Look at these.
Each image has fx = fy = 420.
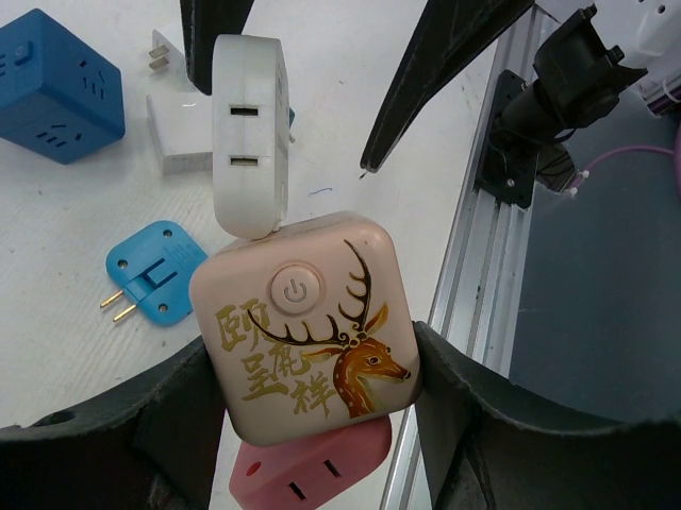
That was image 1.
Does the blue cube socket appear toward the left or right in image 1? Left.
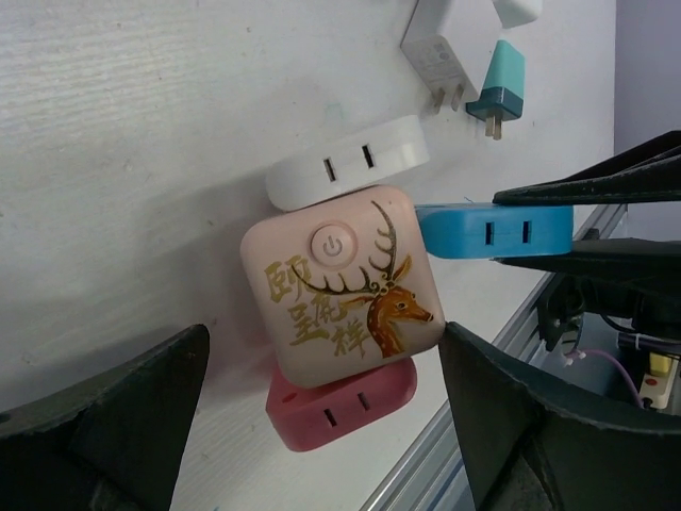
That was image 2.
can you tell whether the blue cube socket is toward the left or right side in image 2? Right.
